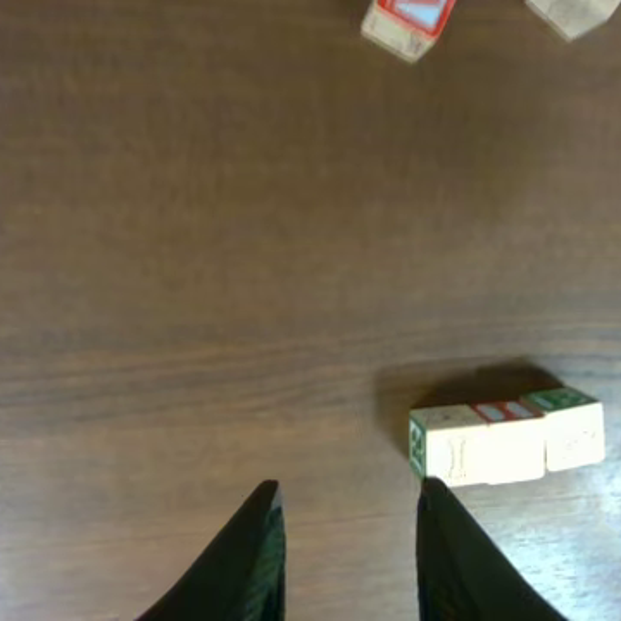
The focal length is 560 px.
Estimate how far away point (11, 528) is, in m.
0.259
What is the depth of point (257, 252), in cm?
26.2
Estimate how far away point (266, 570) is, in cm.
7.9
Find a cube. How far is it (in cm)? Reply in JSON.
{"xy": [570, 411], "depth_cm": 27.1}
